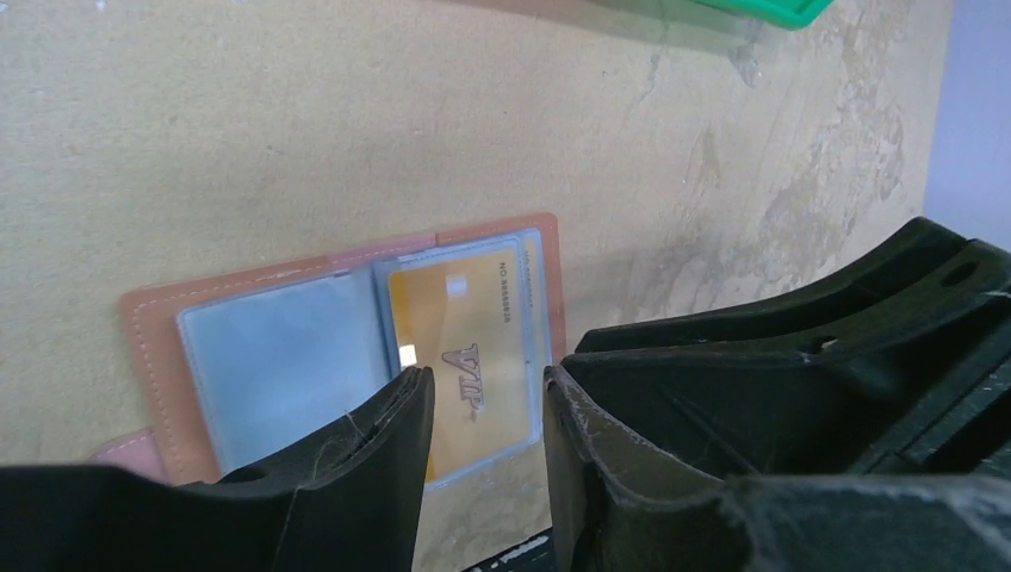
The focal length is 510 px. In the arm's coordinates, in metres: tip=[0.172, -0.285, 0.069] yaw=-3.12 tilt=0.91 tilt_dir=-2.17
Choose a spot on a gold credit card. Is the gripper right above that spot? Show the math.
Gold credit card: pixel (458, 303)
Where the gripper would land: (409, 343)
Gap right in the picture: about 0.021 m
Gap up in the picture: about 0.013 m
Picture right, in the arm's axes = (cos(yaw), sin(yaw)) = (cos(-3.12), sin(-3.12)) = (-1.000, -0.022)
Picture up, in the arm's axes = (-sin(yaw), cos(yaw)) = (0.022, -1.000)
Move = gap right * picture right + gap up * picture up = 0.021 * (-1.000, -0.022) + 0.013 * (0.022, -1.000) = (-0.021, -0.013) m
New position = tip + move = (0.172, -0.285) + (-0.021, -0.013) = (0.151, -0.298) m
Distance to move = sqrt((-0.021)^2 + (-0.013)^2) = 0.025 m
Lined up (within 0.02 m)? 0.025 >= 0.02, so no
